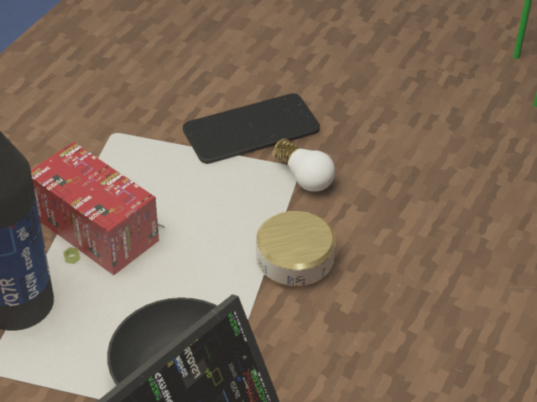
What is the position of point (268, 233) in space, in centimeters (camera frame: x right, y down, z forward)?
(0.0, 3.4, 122.1)

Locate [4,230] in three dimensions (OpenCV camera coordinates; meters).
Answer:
(-0.245, 0.028, 1.066)

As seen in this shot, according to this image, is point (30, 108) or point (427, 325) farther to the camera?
point (30, 108)

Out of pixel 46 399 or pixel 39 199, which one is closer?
pixel 46 399

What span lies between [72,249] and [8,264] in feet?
0.474

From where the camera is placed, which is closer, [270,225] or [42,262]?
[42,262]

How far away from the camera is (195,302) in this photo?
115.8cm

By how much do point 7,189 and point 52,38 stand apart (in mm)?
521

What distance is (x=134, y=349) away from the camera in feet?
3.737

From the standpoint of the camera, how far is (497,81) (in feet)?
4.803

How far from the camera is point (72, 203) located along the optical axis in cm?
119.8

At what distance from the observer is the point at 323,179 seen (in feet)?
4.223

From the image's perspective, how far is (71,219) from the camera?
1.216m

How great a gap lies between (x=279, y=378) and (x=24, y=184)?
31.3 cm

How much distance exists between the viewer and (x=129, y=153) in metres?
1.357

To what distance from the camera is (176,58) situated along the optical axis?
1488 millimetres

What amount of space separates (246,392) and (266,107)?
20.54 inches
